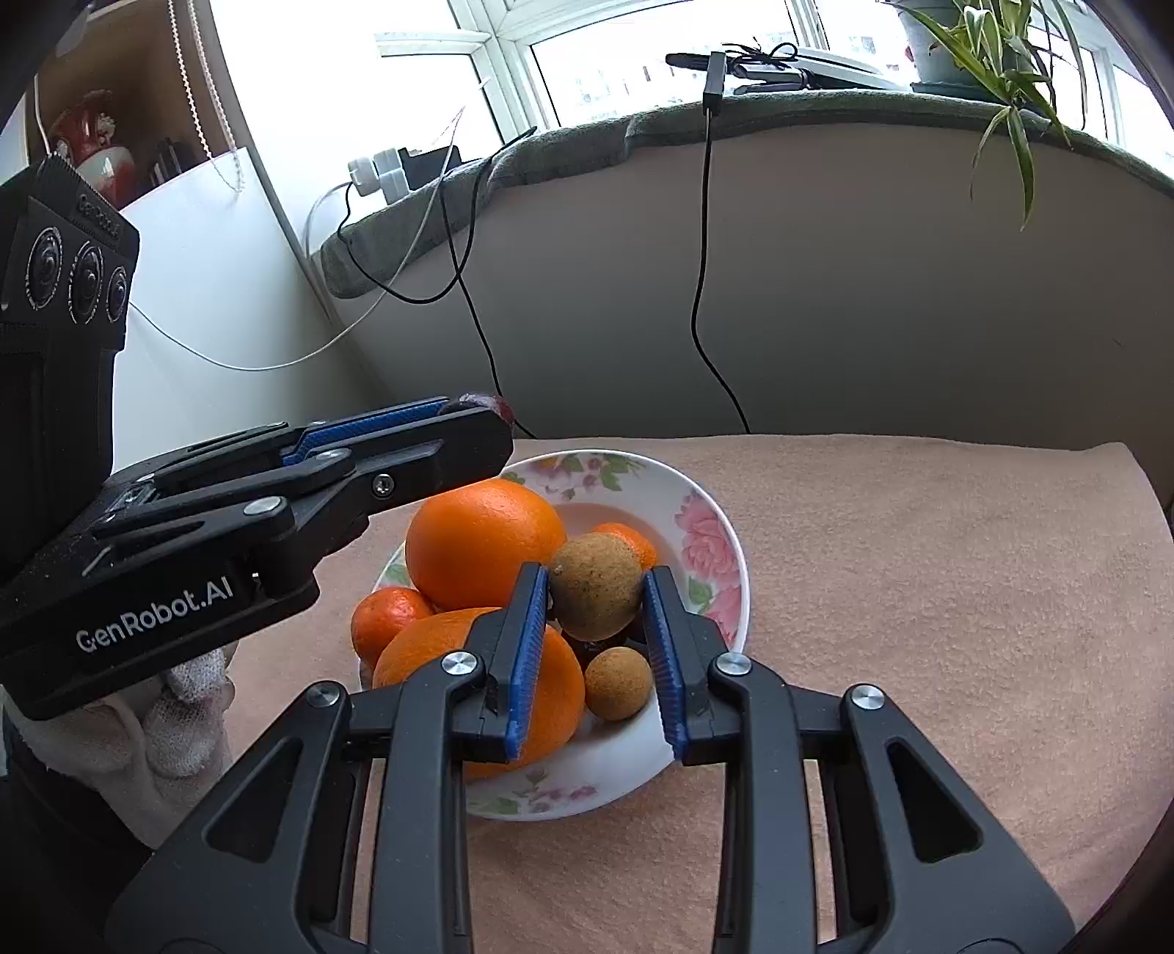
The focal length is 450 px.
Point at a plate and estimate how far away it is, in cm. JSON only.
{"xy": [709, 529], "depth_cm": 18.0}
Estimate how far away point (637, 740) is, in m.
0.131
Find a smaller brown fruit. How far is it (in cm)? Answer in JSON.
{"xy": [618, 683], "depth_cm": 14.3}
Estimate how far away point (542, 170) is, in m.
0.308
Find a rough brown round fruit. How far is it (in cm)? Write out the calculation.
Position in the image: (595, 584)
Edge pixels: (592, 532), (602, 640)
Span in the image = √((602 − 592)² + (640 − 532)²) = 108 px
Real span ≈ 2.9 cm
Depth = focal length × real span / span in the image = 450 × 2.9 / 108 = 12.1 cm
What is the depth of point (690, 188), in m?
0.282
